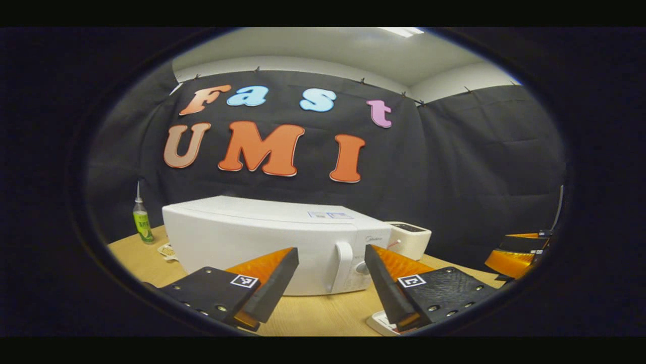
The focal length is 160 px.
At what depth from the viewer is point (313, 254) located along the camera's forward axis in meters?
0.231

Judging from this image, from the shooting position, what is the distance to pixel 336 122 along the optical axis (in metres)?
0.694

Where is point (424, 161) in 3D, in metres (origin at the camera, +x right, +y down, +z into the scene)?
(0.494, -0.136, 0.669)

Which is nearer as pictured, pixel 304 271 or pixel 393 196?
pixel 304 271

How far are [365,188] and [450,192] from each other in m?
0.478

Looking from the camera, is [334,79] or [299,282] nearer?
[299,282]

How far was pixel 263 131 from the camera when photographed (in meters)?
0.637

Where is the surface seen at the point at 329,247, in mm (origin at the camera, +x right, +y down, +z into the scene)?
(9, 109, 236)

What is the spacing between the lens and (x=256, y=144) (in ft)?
2.085

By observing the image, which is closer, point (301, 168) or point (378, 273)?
point (378, 273)

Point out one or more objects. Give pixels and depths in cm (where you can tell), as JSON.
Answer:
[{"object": "slim green-labelled bottle", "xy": [143, 220]}, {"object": "white toaster", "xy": [408, 238]}, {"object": "boxy white microwave oven", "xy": [272, 242], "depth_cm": 21.1}]

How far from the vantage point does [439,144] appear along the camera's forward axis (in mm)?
673

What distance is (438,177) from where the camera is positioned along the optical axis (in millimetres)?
654

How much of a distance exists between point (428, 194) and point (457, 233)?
31.8 cm

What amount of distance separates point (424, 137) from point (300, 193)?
2.319 ft

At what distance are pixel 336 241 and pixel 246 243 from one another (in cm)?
13.7

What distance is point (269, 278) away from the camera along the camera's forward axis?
0.277 feet

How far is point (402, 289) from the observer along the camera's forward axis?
0.062 metres
